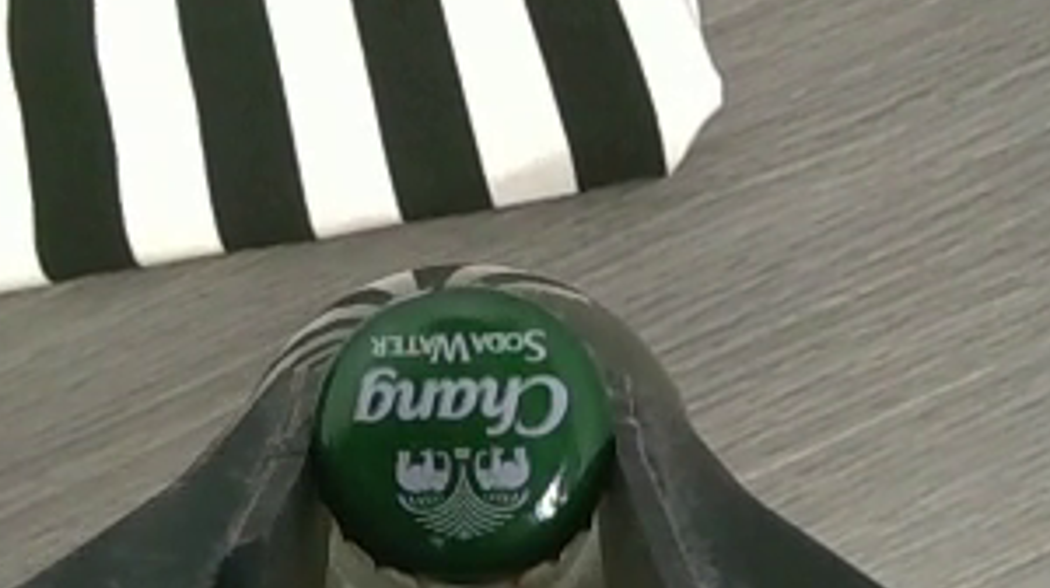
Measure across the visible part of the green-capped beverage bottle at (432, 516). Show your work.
Real size ≈ 1.9 cm
Edge pixels: (334, 516), (593, 516)
Apparent size = 593 - 334 = 259 px
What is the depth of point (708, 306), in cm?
29.3
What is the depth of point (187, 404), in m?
0.29
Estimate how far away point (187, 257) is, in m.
0.29
